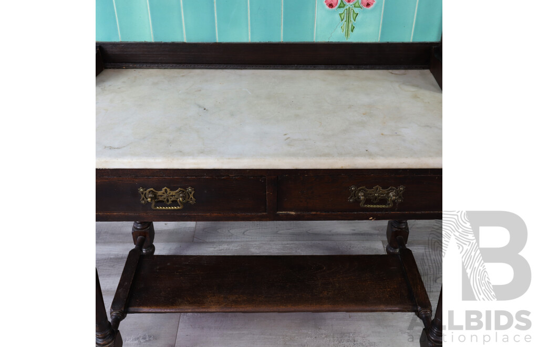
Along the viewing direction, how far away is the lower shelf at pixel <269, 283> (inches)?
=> 74.7 inches
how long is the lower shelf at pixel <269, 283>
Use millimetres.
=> 977 millimetres
